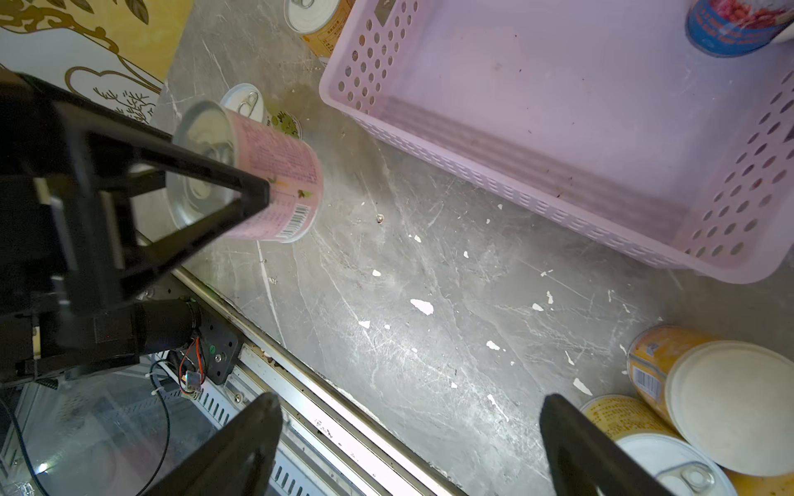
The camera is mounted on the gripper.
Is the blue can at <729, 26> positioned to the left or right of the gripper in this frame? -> right
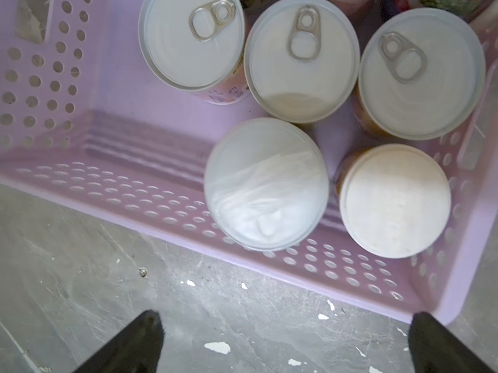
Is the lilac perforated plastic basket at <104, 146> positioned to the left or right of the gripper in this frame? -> left
